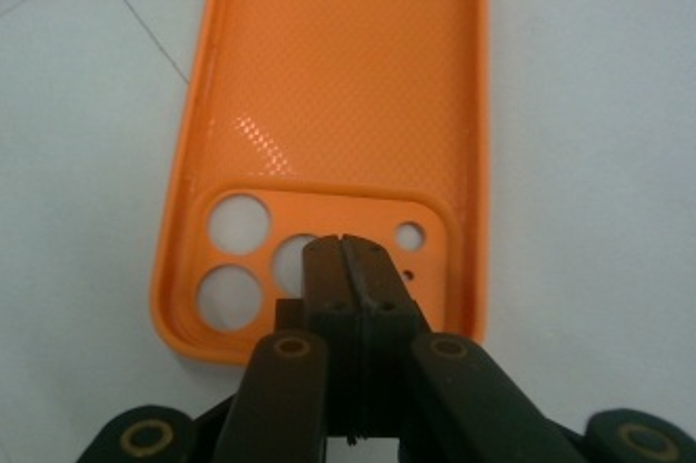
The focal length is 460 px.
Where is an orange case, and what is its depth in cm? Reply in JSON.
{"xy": [333, 127], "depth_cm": 12.4}
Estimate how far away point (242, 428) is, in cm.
5.4
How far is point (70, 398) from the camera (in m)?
0.114
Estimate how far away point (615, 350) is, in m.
0.108
